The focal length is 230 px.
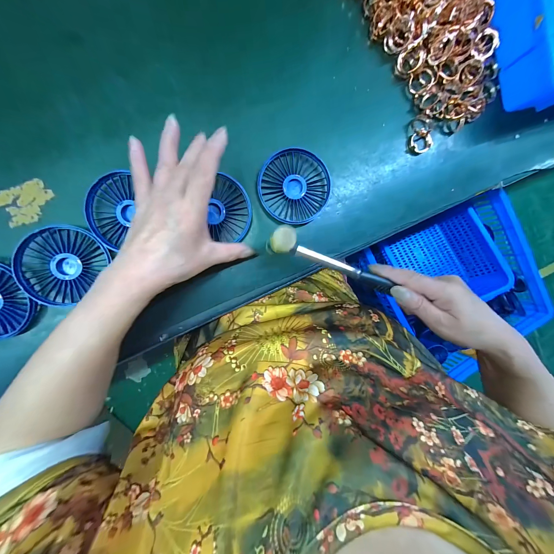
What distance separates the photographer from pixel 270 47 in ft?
0.906

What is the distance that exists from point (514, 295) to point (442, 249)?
30.5 cm

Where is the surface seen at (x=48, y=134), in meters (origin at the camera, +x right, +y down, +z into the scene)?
(-0.254, -0.158, 0.258)

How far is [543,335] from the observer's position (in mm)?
1236

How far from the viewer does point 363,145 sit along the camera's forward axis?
0.974ft

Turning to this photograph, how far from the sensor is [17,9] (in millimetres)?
247

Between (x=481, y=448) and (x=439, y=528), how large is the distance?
6.7 cm

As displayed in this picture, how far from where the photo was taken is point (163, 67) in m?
0.260

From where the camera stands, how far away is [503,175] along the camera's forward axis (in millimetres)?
323

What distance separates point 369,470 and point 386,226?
0.895ft

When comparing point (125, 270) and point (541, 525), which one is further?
point (125, 270)

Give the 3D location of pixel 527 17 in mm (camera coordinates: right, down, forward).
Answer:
(276, -286, 256)

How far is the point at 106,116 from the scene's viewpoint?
0.261 meters

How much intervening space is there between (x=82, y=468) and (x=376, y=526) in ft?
0.707

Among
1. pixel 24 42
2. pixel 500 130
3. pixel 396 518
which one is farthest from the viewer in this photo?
pixel 500 130

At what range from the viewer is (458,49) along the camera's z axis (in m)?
0.277

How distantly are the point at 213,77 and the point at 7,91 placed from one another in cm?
22.3

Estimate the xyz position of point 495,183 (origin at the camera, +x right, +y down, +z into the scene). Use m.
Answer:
(0.305, -0.131, 0.324)

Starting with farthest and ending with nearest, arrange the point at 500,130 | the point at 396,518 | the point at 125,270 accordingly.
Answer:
the point at 500,130 → the point at 125,270 → the point at 396,518

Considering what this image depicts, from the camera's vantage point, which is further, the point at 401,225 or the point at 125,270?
the point at 401,225

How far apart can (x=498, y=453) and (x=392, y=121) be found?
13.73 inches

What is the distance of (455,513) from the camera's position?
0.117 m

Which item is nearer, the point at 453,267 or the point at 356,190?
the point at 356,190
